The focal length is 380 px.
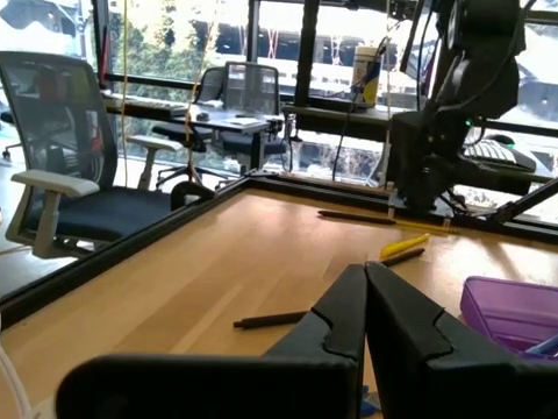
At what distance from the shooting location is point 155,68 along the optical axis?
360.7 centimetres

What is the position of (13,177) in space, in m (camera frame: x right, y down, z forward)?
(-0.861, -0.103, 1.311)

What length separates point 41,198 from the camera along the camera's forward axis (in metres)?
1.48

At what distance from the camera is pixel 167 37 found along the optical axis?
351.3cm

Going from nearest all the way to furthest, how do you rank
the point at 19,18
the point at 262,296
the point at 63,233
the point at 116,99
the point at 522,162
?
the point at 262,296 → the point at 522,162 → the point at 63,233 → the point at 116,99 → the point at 19,18

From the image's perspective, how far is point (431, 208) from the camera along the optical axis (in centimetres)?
73.2

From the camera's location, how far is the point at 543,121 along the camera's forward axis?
3091 millimetres

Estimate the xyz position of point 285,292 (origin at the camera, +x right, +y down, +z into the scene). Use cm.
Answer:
(0.9, 10.1, 45.7)

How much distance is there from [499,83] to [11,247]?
2.51 meters

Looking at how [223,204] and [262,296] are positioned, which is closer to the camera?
[262,296]

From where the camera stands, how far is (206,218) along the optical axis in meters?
0.67

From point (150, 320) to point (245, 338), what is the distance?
100 millimetres

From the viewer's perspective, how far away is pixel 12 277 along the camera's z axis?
1.93 metres

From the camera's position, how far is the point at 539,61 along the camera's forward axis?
2.98 m

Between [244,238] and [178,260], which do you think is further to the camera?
[244,238]

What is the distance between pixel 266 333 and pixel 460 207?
0.54 meters

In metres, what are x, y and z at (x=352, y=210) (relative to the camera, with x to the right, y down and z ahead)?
(0.152, 0.001, 0.762)

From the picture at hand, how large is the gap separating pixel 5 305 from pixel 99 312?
0.259ft

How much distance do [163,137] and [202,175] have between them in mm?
1223

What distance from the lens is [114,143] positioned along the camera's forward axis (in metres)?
1.91

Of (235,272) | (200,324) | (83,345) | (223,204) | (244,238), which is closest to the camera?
(83,345)

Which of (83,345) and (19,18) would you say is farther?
(19,18)

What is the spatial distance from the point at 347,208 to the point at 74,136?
1.37 meters
